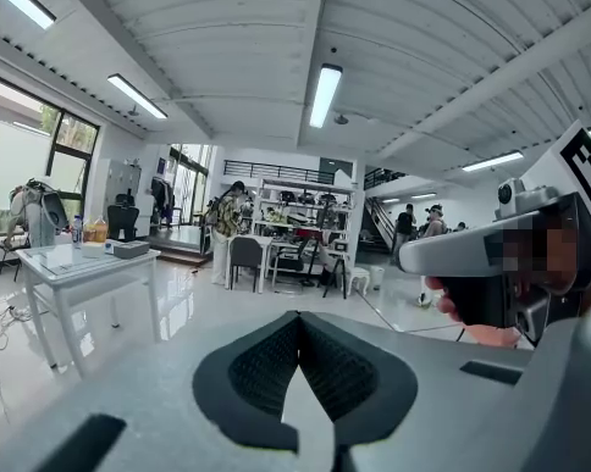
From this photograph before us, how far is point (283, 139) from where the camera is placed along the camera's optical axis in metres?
3.846

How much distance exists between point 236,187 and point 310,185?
1511 mm

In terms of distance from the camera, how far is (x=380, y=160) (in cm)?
397.6

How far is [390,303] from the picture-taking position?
2.779 meters

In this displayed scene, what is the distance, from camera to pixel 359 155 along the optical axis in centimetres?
395.2

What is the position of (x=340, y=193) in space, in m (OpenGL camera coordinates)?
(0.970, 0.922, -3.845)

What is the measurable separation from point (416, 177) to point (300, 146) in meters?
3.450

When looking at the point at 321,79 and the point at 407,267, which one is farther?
the point at 321,79

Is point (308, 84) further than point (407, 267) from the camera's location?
Yes

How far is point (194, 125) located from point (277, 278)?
11.305ft

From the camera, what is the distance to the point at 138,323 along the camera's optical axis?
137.3 cm

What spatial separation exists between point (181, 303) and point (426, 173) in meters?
5.836

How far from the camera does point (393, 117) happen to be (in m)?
2.398

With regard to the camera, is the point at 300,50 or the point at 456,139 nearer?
the point at 300,50

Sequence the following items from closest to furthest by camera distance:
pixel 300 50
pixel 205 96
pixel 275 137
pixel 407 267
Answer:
pixel 407 267 → pixel 300 50 → pixel 205 96 → pixel 275 137

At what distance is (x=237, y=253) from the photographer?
99.18 inches

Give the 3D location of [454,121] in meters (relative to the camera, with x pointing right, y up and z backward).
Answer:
(2.472, 1.710, -1.969)

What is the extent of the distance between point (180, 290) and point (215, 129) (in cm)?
350.4

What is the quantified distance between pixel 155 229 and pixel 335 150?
18.226ft

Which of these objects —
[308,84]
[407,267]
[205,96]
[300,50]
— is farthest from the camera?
[205,96]

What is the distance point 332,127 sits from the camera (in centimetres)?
306.6

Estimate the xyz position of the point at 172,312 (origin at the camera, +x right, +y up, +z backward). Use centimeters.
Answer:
(-133.7, -86.9, -174.4)

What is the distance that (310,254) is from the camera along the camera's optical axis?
3490 millimetres
